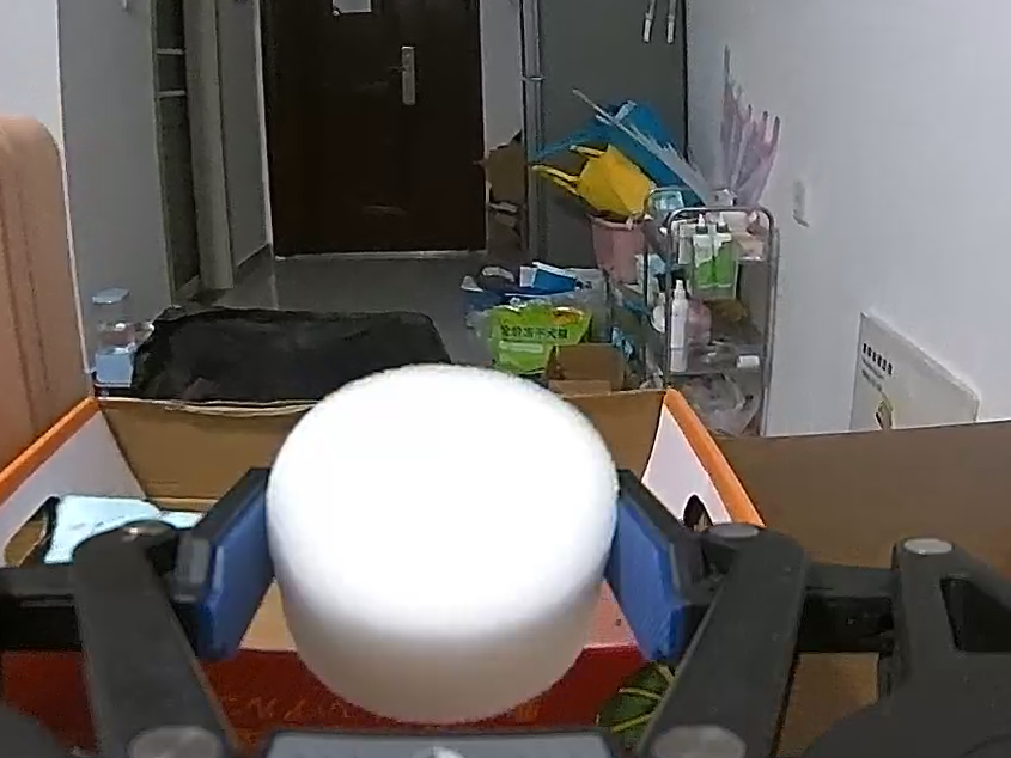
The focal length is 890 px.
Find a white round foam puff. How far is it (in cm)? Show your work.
Position in the image: (442, 509)
Edges: (269, 544), (609, 544)
Apparent span = 609 − 269 = 340 px
Actual span ≈ 4.6 cm
Distance = focal length × actual span / apparent span = 890 × 4.6 / 340 = 12.0 cm
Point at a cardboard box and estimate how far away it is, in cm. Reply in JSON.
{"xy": [176, 454], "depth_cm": 49.0}
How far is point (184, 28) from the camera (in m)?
3.936
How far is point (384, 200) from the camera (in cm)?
488.9
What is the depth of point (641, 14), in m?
2.873
